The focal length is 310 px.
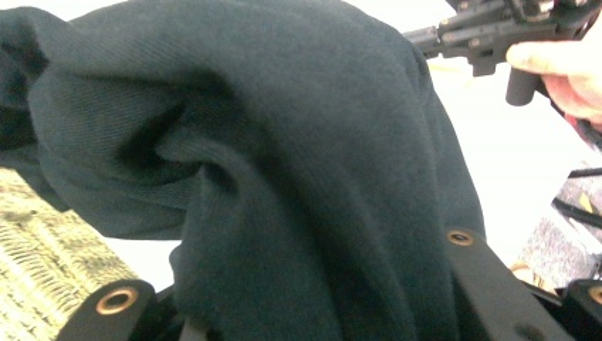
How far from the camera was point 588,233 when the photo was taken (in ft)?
4.392

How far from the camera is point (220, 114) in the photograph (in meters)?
0.061

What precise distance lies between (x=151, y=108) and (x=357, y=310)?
5.7 cm

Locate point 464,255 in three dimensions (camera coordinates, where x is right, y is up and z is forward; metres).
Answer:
(0.038, -0.020, 0.070)

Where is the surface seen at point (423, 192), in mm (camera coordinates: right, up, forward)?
(25, -5, 62)

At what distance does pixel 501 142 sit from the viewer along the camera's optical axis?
1.312 ft

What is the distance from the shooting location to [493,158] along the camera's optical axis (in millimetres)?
391

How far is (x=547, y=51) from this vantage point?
0.712 ft

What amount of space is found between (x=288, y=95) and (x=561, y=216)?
171.2cm

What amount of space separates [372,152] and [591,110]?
28.7cm

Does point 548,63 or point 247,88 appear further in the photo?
point 548,63

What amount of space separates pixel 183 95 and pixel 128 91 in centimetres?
1.1

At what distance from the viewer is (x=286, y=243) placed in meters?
0.059

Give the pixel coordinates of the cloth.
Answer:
(284,162)

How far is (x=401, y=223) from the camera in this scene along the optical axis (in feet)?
0.199

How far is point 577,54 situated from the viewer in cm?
20.7

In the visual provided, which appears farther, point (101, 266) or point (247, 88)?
point (101, 266)

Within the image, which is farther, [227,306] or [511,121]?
[511,121]
